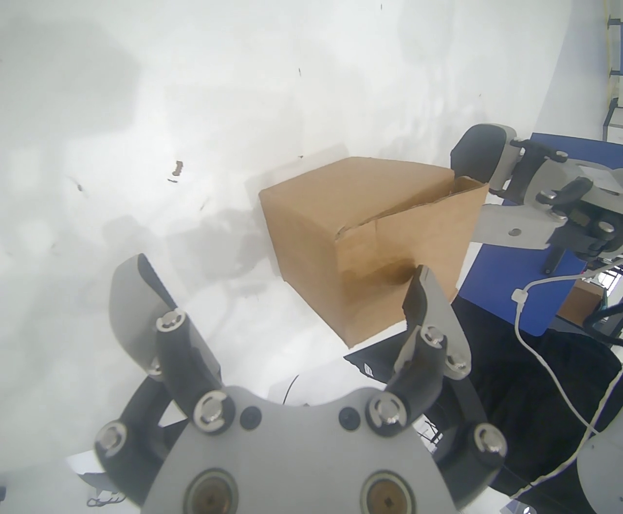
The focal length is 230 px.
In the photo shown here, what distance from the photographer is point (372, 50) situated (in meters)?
0.15

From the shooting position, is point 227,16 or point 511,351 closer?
point 227,16

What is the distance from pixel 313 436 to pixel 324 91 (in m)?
0.17

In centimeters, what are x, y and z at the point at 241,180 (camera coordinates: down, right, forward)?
(-4.6, -3.7, 14.1)

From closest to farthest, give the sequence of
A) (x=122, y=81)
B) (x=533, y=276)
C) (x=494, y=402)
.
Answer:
(x=122, y=81) < (x=533, y=276) < (x=494, y=402)

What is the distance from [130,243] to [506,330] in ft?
2.53

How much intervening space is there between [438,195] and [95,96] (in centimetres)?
16.3

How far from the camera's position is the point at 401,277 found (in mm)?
118

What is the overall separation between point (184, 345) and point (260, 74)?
0.446 ft

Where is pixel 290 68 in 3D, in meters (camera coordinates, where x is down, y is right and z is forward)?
(-0.106, -0.007, 0.128)

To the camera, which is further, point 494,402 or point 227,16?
point 494,402

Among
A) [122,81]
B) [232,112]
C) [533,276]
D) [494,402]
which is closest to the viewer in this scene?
[122,81]

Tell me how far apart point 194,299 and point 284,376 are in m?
0.15

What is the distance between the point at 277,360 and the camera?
9.28 inches

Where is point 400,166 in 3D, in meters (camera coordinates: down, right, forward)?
(-0.053, 0.057, 0.135)

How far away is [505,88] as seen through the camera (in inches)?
10.22

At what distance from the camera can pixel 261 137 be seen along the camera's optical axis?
0.14 meters

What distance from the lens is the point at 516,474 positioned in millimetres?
455

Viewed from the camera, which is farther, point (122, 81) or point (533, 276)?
point (533, 276)

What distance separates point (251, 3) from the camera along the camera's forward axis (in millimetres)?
105

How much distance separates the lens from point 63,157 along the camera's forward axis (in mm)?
93

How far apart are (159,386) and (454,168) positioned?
0.27 meters

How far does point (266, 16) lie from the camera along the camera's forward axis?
111 mm
